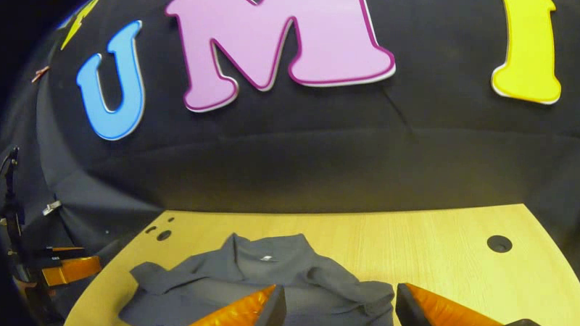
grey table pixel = not in the image
point 424,285 depth from viewpoint (millimetres) = 267
